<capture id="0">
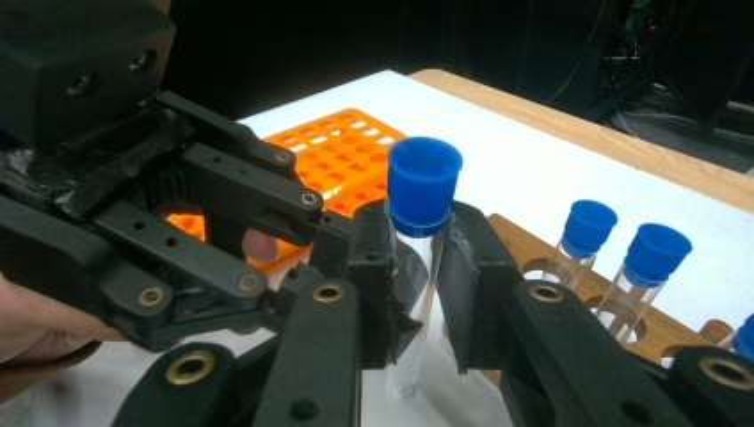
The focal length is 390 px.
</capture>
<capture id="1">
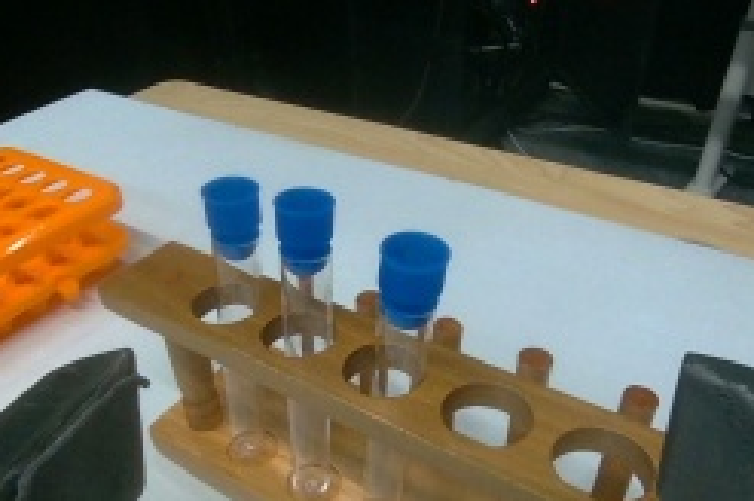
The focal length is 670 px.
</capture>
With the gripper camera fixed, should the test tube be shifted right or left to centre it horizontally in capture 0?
Left
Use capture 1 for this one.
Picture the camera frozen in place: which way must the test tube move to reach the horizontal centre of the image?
Right
